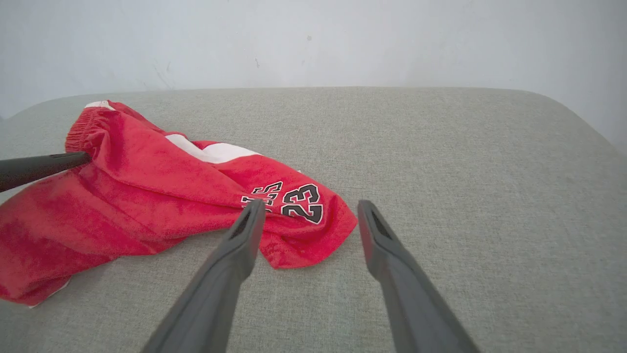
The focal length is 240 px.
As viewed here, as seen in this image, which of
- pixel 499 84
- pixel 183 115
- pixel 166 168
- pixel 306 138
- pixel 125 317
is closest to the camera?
pixel 125 317

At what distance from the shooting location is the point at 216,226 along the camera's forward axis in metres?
0.192

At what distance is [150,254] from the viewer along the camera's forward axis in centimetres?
19.2

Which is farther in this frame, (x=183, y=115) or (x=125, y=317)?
(x=183, y=115)

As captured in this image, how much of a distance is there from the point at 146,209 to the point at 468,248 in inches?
10.37

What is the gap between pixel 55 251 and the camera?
0.583 ft

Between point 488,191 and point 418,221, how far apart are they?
81 millimetres

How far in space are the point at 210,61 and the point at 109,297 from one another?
54.5cm

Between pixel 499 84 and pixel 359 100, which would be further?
pixel 499 84

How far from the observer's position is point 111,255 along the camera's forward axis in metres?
0.191

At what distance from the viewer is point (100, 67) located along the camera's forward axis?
23.67 inches

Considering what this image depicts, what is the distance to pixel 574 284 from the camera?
0.163 metres

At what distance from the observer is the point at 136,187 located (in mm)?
209

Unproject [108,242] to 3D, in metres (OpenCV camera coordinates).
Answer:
(-0.161, 0.038, 0.184)

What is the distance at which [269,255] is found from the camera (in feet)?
0.589

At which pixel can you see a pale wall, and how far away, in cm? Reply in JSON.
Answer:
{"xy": [313, 38], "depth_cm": 49.4}

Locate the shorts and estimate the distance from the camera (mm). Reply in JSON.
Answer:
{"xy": [122, 196], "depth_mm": 208}

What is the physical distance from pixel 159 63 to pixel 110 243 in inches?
22.49

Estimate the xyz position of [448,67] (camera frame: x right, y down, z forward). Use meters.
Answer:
(0.281, -0.265, 0.498)
